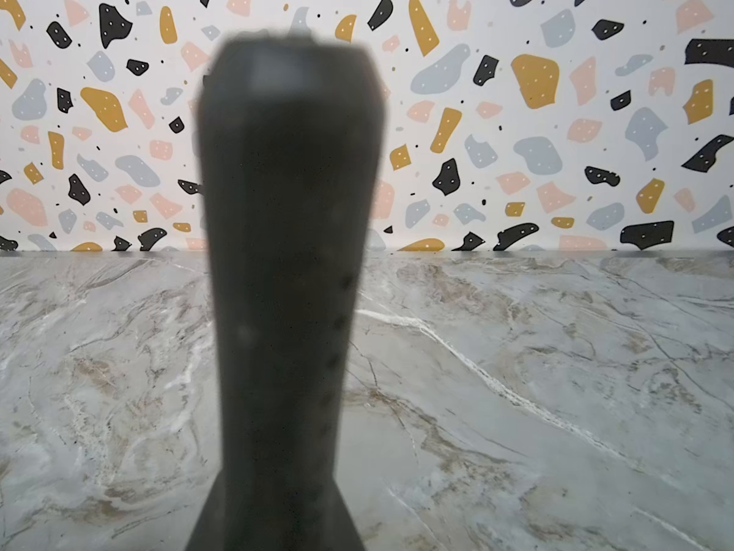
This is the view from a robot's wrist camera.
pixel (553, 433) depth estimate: 37 cm
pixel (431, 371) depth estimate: 41 cm
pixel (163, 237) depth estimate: 55 cm
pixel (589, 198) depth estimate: 57 cm
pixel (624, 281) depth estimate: 52 cm
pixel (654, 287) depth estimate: 52 cm
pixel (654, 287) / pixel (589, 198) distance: 12 cm
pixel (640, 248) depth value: 61 cm
